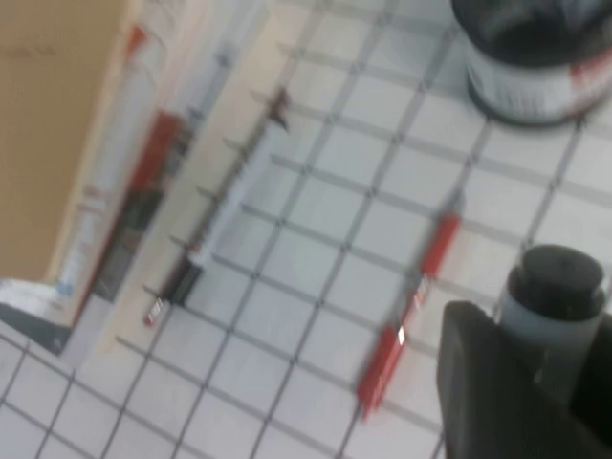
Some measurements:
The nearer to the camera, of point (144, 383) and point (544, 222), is point (544, 222).
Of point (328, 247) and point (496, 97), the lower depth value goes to point (496, 97).
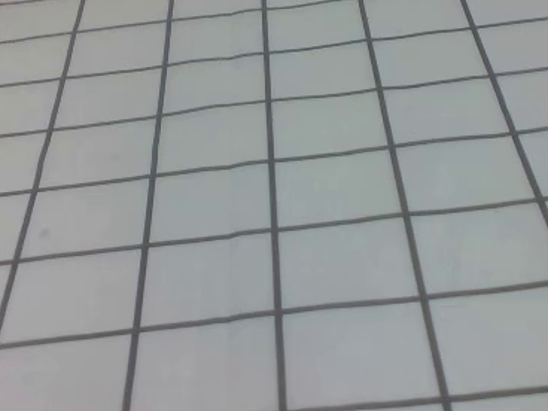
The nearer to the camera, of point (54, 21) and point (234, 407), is point (234, 407).
